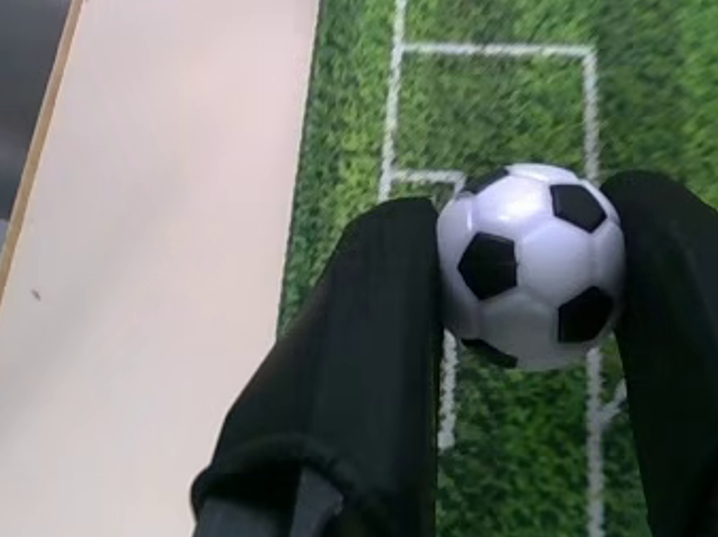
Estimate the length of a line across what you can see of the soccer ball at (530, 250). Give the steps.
True size ~ 2.2 cm
Opposite edges: (530, 164), (530, 370)
Size in the image = 370 - 164 = 206 px
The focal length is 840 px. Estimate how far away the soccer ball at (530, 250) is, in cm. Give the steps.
Distance = focal length * true size / size in the image = 840 * 2.2 / 206 = 9.0 cm
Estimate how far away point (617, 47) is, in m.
0.137
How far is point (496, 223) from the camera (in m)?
0.087
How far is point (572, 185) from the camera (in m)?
0.091
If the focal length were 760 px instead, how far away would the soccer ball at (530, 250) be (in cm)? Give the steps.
Distance = focal length * true size / size in the image = 760 * 2.2 / 206 = 8.1 cm
